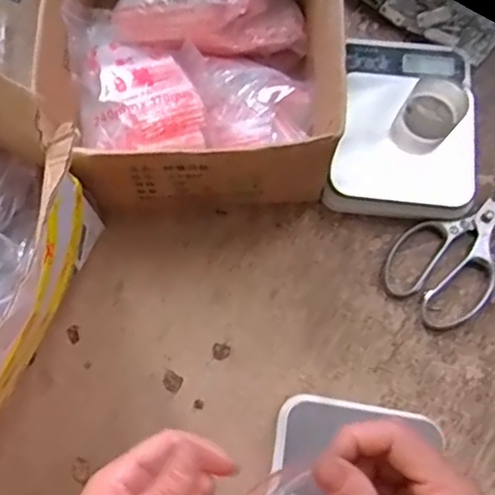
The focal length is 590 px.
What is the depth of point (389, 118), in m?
0.602
